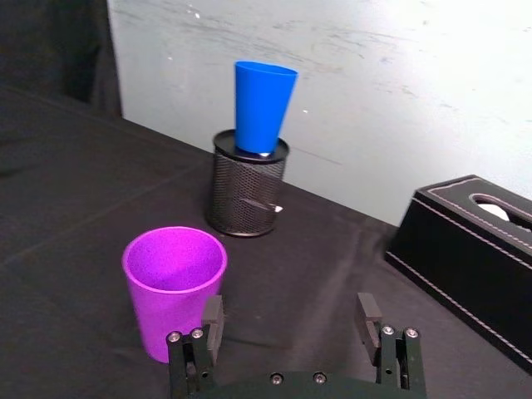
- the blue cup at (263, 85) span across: 0.05 meters.
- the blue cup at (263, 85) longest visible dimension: 0.09 meters.
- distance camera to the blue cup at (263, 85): 0.30 meters.
